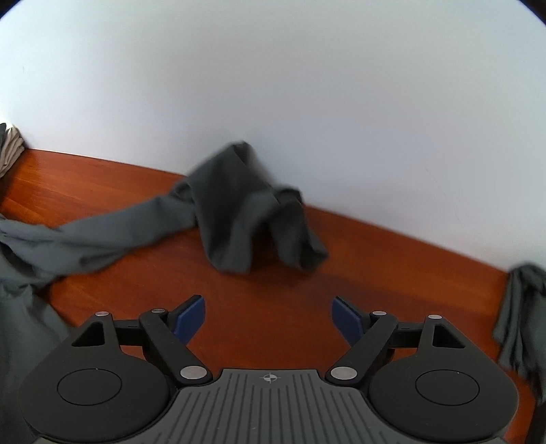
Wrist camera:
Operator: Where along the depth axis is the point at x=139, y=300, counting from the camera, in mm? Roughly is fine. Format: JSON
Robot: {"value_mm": 259}
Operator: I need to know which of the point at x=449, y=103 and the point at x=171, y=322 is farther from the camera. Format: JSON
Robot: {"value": "point at x=449, y=103"}
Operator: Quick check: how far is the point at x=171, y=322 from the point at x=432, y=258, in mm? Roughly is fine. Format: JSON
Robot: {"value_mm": 338}
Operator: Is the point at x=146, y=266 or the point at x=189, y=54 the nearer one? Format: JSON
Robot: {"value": "point at x=189, y=54"}
